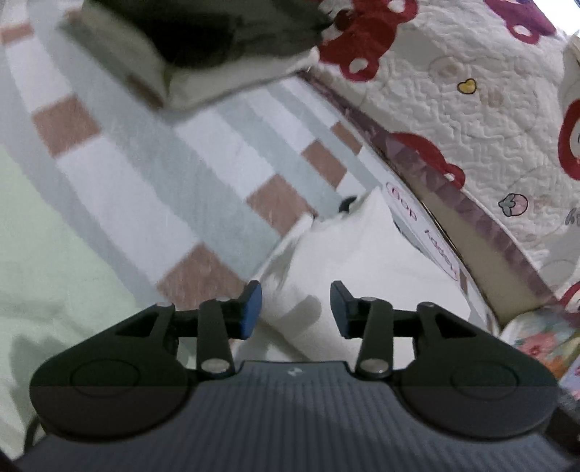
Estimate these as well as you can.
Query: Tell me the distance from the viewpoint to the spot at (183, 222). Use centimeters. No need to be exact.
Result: about 20 centimeters
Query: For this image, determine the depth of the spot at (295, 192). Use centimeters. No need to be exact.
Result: about 31 centimeters
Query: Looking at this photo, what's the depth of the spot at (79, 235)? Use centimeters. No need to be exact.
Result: about 14 centimeters
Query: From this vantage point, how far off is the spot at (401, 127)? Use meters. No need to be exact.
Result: about 0.50 meters
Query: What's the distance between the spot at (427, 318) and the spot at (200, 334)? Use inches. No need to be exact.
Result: about 3 inches
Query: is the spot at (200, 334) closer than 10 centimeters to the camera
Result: yes
